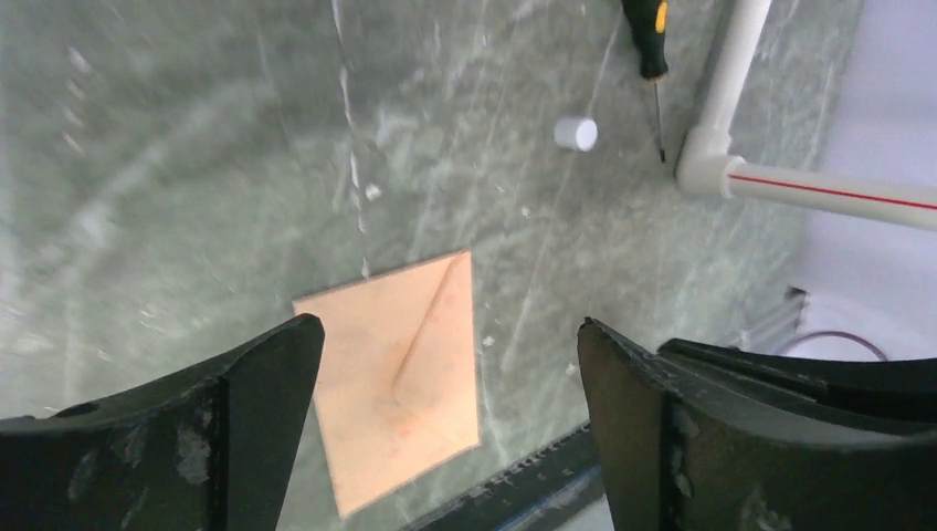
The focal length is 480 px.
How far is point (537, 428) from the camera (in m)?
0.412
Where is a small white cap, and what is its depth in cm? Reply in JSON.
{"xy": [574, 129], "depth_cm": 30.3}
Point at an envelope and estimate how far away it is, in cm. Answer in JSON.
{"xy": [395, 398], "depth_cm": 30.8}
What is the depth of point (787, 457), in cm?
5.3
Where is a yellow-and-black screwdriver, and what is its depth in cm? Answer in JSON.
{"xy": [642, 22], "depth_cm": 31.1}
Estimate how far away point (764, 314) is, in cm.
62.7
